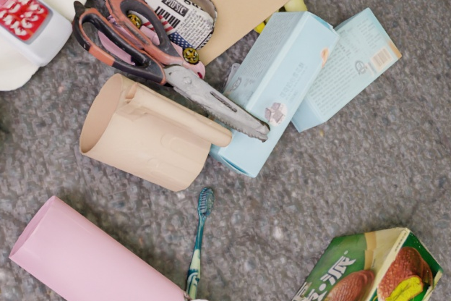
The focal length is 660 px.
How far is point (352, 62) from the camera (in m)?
0.771
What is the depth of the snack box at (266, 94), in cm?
68.8
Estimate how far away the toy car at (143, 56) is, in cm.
69.1
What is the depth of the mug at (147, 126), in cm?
62.6
